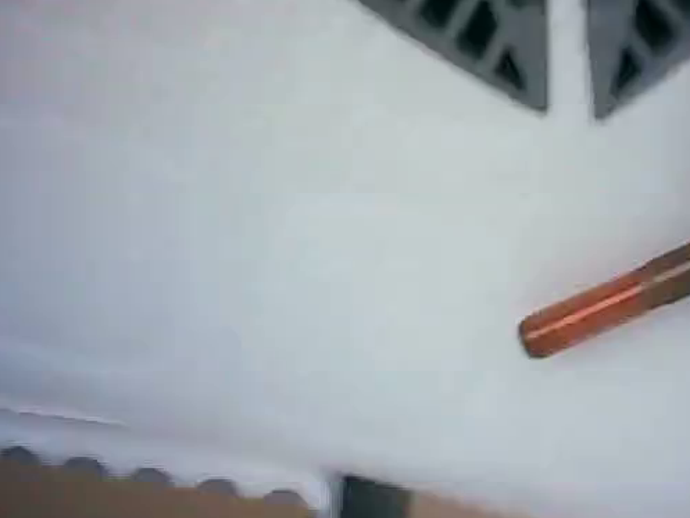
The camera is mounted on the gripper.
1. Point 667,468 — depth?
The depth is 10.2 inches.
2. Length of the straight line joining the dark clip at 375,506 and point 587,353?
4.2 inches
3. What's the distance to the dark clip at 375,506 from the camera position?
The camera is 9.7 inches from the dark clip at 375,506.
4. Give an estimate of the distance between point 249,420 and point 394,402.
~2.2 inches
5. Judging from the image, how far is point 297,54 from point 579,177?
My estimate is 5.2 inches.
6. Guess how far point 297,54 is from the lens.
Roughly 10.6 inches from the viewpoint.
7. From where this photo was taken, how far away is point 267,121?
I'd say 10.4 inches.
